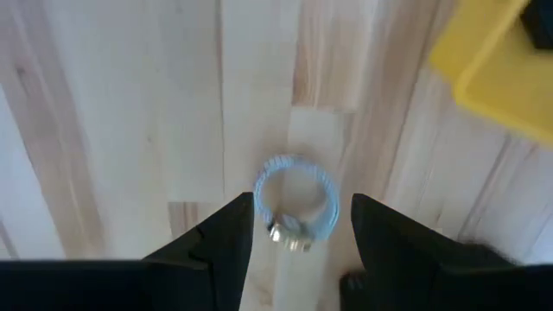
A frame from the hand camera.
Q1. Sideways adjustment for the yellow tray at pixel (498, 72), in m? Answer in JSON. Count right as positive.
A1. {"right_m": 0.126}

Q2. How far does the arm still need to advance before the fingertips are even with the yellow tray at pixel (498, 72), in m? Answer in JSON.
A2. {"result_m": 0.084}

